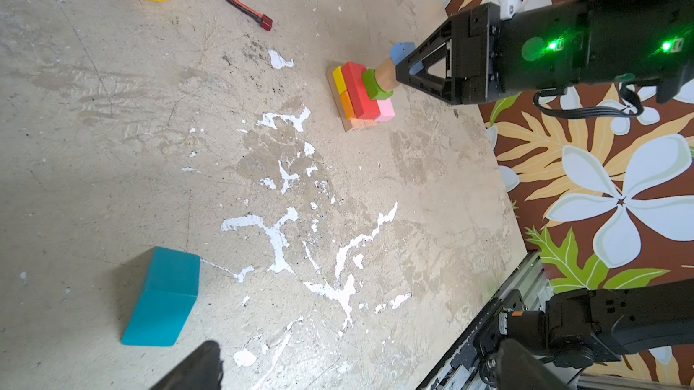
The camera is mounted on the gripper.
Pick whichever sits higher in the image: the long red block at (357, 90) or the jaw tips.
The long red block at (357, 90)

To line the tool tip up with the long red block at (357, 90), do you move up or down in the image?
Up

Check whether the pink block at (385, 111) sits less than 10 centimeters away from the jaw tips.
No

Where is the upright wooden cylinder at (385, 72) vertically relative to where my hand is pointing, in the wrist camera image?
6.4 centimeters up

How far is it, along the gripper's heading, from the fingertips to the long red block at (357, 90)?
About 27.6 centimeters

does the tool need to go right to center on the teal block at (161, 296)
No

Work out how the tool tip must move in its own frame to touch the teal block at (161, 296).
11.9 centimeters left, 3.9 centimeters down, 6.8 centimeters forward

